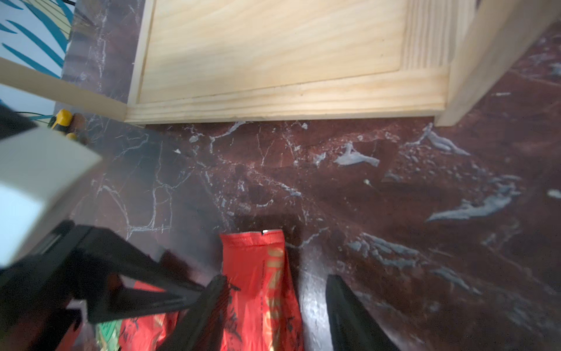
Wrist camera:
**Between the point at 270,192 and the point at 84,99, which is nearer the lens?**
The point at 270,192.

**Say how far the point at 386,207 is from the point at 224,34. Don't use digits.**
Seven inches.

**Camera-to-point at 398,110 range? Don't use digits.**
Four inches.

**I'd like the distance from the camera to the point at 422,328. Don't use digits.**
Four inches.

**Please report the distance between the lens and the point at 386,207. Don't use digits.**
Five inches.

**The point at 224,34 — depth? Don't use digits.**
Seven inches.

**Estimate how far from the lens the point at 235,149 is. Don't use digits.**
Seven inches.

